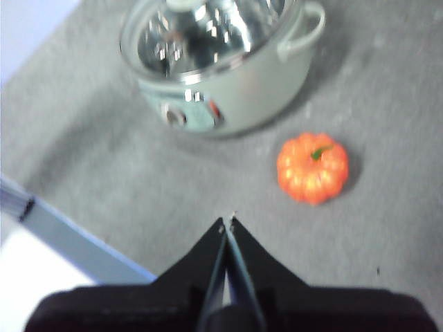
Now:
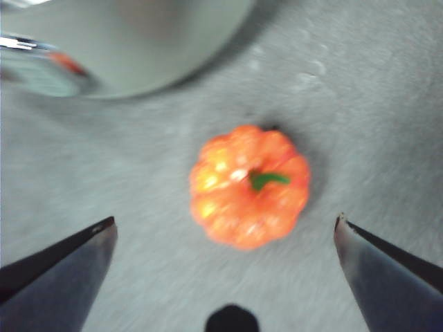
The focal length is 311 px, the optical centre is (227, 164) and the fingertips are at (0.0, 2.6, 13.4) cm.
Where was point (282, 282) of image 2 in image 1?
[338, 229]
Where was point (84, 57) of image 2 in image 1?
[221, 103]
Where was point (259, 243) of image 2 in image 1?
[320, 193]
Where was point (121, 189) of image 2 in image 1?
[231, 186]
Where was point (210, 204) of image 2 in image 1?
[289, 171]
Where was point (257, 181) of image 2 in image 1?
[314, 156]
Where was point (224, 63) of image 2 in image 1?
[289, 114]
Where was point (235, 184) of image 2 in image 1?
[302, 159]
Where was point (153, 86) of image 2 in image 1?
[251, 123]
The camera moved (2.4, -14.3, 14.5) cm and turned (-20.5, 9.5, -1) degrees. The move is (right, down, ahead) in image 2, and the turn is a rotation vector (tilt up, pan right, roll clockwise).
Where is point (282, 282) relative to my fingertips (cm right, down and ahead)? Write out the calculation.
In image 1: (338, 229)
Lens distortion: small
Without the rotation = (338, 229) rotated by (20.5, -9.5, 1) degrees = (281, 117)
Shift in y = 117 - 282 = -165 px
Pixels from centre = 117 - 164 = -47 px
Depth = (focal length * move down - pixels from centre * move ahead) / shift = (311 * (-14.3) - (-47) * 14.5) / (-165) = (-4447.3 - (-681.5)) / (-165) = -3765.8 / (-165) = 22.8 cm
Right of the camera = (x - centre x) * depth / focal length = (282 - 227) * 22.8 / 311 = 4.0 cm
Down from the camera = (y - centre y) * depth / focal length = (282 - 164) * 22.8 / 311 = 8.7 cm
Offset = (right, down, depth) - fingertips = (4.0, 8.7, 22.8) - (0.0, 2.6, 13.4) = (4.0, 6.1, 9.4) cm
Would closing now pinch that exact spot? no
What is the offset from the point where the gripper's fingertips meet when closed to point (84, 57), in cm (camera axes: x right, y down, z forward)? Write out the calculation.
In image 1: (221, 103)
Lens distortion: small
Without the rotation = (221, 103) rotated by (20.5, -9.5, 1) degrees = (166, -31)
Shift in y = -31 - 57 = -88 px
Pixels from centre = -31 - 164 = -195 px
Depth = (focal length * move down - pixels from centre * move ahead) / shift = (311 * (-14.3) - (-195) * 14.5) / (-88) = (-4447.3 - (-2827.5)) / (-88) = -1619.8 / (-88) = 18.4 cm
Right of the camera ~ -8.3 cm
Down from the camera ~ -6.3 cm
Offset = (right, down, depth) - fingertips = (-8.3, -6.3, 18.4) - (0.0, 2.6, 13.4) = (-8.3, -8.9, 5.0) cm
Would closing now pinch that exact spot? no
